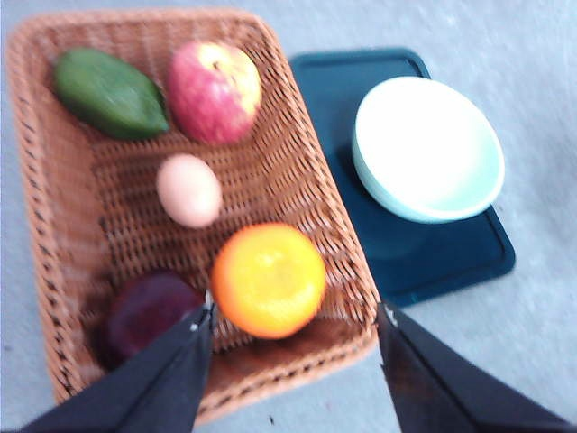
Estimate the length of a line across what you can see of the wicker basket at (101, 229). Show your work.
Physical span ≈ 19.7 cm
Edges: (30, 230), (336, 190)
Apparent span = sqrt((336 - 30)^2 + (230 - 190)^2) = 309 px
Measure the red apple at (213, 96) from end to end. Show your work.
Physical span ≈ 7.5 cm
Edges: (210, 143), (217, 44)
Apparent span = sqrt((217 - 210)^2 + (143 - 44)^2) = 99 px
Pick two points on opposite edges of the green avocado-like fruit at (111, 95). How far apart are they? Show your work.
Physical span ≈ 5.2 cm
Edges: (94, 126), (129, 65)
Apparent span = sqrt((129 - 94)^2 + (126 - 65)^2) = 70 px
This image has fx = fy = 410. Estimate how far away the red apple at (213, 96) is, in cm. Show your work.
Depth = focal length * physical span / apparent span = 410 * 7.5 / 99 = 31.1 cm
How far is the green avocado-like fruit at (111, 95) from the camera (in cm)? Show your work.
Depth = focal length * physical span / apparent span = 410 * 5.2 / 70 = 30.5 cm
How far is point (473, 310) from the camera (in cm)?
37.1
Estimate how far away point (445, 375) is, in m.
0.084
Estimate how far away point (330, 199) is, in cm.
30.0
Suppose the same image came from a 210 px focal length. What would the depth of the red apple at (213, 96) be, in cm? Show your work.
Depth = focal length * physical span / apparent span = 210 * 7.5 / 99 = 15.9 cm
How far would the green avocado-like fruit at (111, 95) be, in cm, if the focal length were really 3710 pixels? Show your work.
Depth = focal length * physical span / apparent span = 3710 * 5.2 / 70 = 275.6 cm
